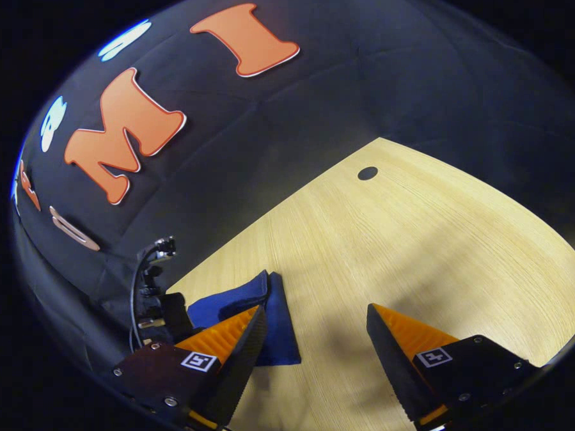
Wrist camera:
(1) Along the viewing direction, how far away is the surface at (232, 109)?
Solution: 0.405 metres
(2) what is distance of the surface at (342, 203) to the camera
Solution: 0.429 metres
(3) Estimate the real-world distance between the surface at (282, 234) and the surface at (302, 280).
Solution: 0.170 metres
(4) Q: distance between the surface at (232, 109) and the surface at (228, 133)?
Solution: 0.067 metres
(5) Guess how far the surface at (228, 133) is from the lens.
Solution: 0.441 metres
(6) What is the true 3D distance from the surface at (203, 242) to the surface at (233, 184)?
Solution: 0.262 metres
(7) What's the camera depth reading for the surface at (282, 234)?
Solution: 0.498 metres
